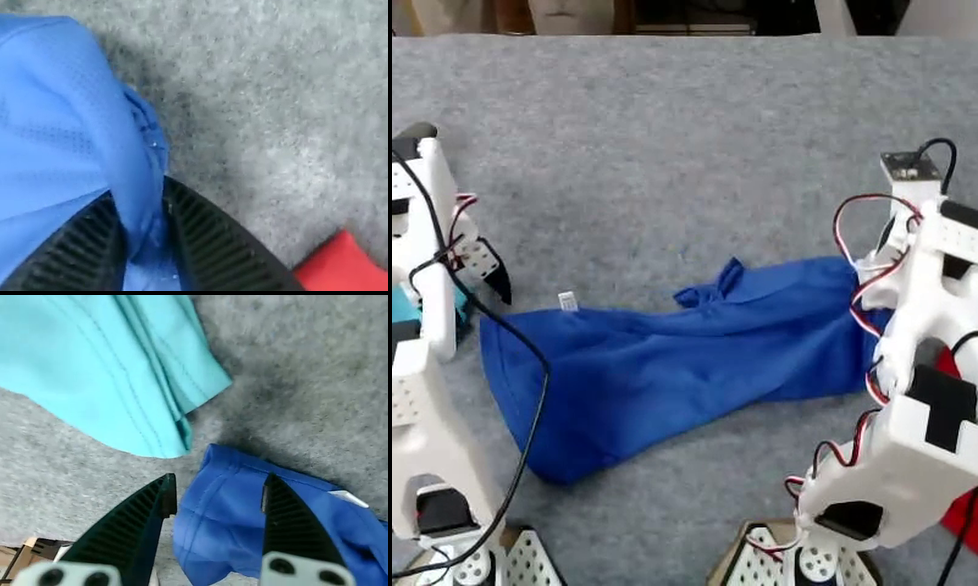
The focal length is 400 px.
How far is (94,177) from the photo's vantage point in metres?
0.126

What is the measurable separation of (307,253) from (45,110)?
0.111 m

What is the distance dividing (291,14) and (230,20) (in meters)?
0.018

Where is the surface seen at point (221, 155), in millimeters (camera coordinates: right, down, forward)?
(10, 3, 143)

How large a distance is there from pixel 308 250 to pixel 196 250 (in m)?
0.076

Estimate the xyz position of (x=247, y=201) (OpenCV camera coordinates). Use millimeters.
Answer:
(20, 21, 150)

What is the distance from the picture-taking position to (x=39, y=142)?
0.120m

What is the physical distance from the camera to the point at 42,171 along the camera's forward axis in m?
0.124

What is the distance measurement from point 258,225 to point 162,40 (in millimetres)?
77

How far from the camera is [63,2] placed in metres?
0.122

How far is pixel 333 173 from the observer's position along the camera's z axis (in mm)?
145

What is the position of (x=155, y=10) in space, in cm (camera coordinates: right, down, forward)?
(-1.2, -4.2, 12.3)

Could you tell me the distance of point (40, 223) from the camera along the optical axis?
129 millimetres

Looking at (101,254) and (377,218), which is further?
(377,218)

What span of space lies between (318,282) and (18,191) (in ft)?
0.362

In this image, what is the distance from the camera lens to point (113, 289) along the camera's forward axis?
3.92 inches

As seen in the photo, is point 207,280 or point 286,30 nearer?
point 207,280

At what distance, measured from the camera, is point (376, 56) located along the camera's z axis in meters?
0.128

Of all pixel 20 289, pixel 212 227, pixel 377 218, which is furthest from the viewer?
pixel 377 218

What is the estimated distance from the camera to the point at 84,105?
107 mm

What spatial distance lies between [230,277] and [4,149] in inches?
3.05

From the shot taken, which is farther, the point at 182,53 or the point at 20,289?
the point at 182,53

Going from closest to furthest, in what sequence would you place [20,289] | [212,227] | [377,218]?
[20,289]
[212,227]
[377,218]
